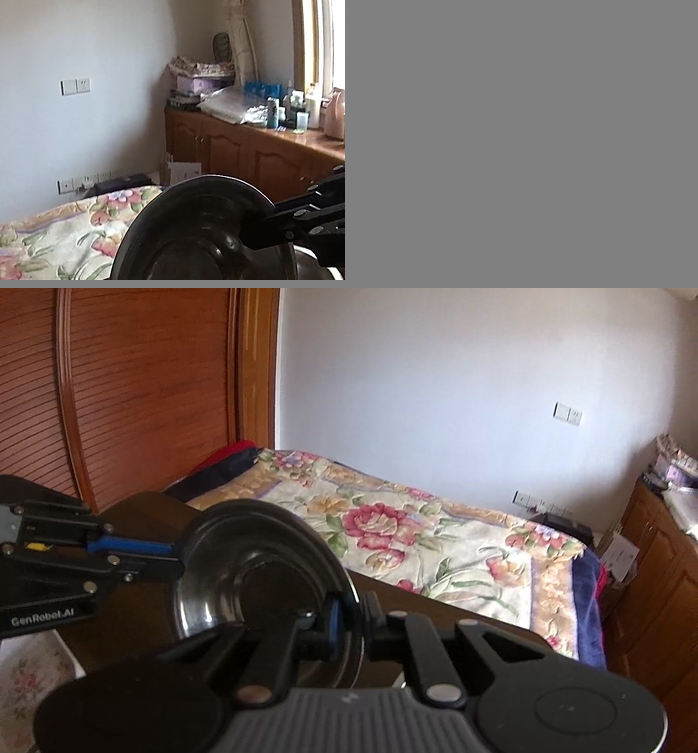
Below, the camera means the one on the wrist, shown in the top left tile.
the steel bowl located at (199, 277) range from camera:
0.20 m
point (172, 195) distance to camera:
0.18 m
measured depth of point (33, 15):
1.72 m
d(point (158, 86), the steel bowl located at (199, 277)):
2.03 m
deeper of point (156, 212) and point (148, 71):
Point (148, 71)
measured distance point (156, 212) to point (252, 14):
2.01 m
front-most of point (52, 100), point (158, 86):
Point (52, 100)
